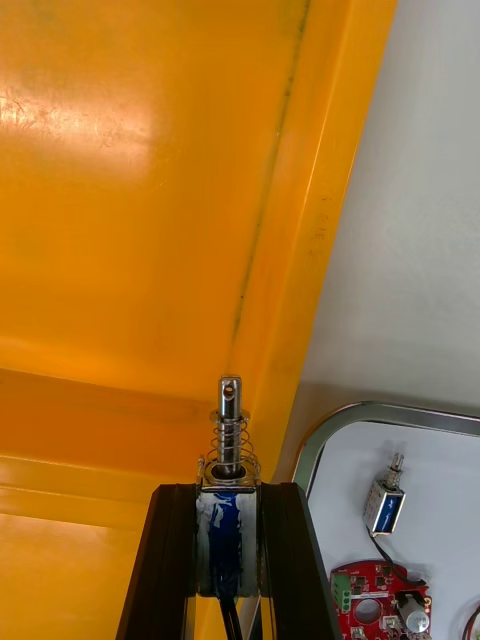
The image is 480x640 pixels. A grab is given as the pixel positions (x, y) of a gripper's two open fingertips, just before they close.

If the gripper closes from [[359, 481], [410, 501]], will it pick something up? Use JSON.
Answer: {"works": true}

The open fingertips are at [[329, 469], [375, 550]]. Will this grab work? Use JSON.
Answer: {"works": false, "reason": "slips"}

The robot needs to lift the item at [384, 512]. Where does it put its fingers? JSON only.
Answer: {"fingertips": [[355, 487], [411, 496]]}

